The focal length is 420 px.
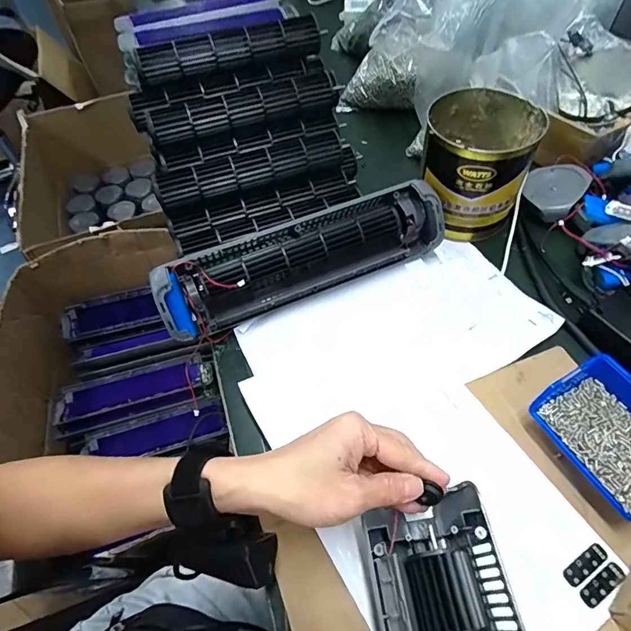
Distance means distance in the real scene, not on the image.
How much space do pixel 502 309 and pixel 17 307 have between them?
2.629ft

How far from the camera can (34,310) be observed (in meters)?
0.79

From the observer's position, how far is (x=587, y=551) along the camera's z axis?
31.9cm

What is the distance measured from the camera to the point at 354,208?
45.2cm

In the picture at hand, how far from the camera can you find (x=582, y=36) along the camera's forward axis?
581 millimetres

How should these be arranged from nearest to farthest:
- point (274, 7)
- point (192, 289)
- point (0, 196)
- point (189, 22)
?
point (192, 289) → point (189, 22) → point (274, 7) → point (0, 196)

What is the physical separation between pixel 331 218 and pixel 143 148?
92.8 centimetres

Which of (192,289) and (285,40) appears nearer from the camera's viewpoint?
(192,289)

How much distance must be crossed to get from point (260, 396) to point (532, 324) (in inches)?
11.12

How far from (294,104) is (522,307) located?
0.35 metres

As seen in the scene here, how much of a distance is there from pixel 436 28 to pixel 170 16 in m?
0.39

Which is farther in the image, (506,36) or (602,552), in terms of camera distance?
(506,36)

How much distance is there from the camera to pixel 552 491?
0.35m

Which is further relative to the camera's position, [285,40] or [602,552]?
[285,40]

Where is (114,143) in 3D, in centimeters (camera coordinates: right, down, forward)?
(-52.7, -45.0, 110.6)

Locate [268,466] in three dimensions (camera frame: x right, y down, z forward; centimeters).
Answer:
(-3.1, 9.8, 27.4)

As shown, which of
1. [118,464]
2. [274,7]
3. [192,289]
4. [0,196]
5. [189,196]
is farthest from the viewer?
[0,196]

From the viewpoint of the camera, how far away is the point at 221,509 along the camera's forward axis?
0.895ft

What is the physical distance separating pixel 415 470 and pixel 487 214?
31.5 centimetres

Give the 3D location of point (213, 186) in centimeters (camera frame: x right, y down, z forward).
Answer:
(-11.7, -14.8, 48.3)

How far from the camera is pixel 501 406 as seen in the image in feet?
1.27

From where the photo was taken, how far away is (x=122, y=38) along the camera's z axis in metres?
0.62

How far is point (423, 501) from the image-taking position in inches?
11.85
